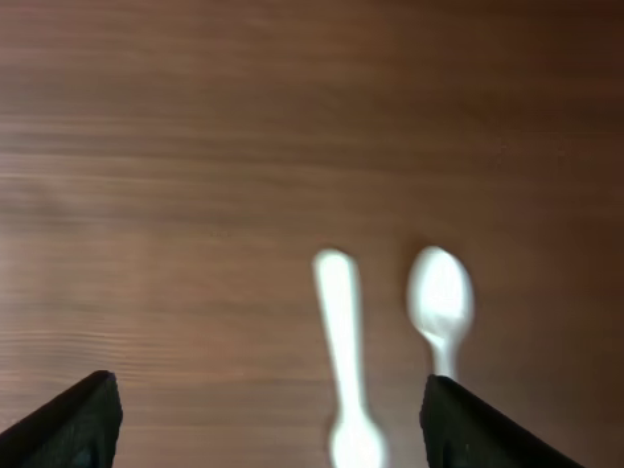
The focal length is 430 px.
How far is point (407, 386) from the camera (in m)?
0.286
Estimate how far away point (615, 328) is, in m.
0.304
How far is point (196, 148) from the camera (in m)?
0.281
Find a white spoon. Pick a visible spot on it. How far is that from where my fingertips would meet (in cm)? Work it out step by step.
Where the fingertips would meet: pixel (268, 394), depth ~ 9.5 cm
White spoon: pixel (439, 282), depth ~ 28.9 cm
Ahead = object depth - fingertip depth = 28.9 - 9.5 = 19.4 cm
Right of the fingertips ~ 11.5 cm
Down from the fingertips ~ -0.4 cm
Total distance = sqrt(ahead**2 + right**2 + down**2) = sqrt(19.4**2 + 11.5**2 + (-0.4)**2) = 22.6 cm
